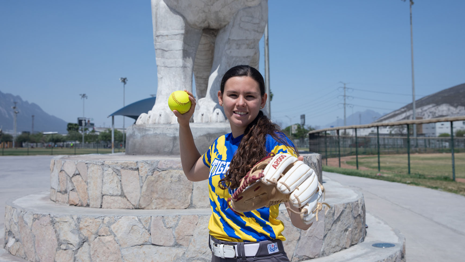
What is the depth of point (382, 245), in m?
3.061
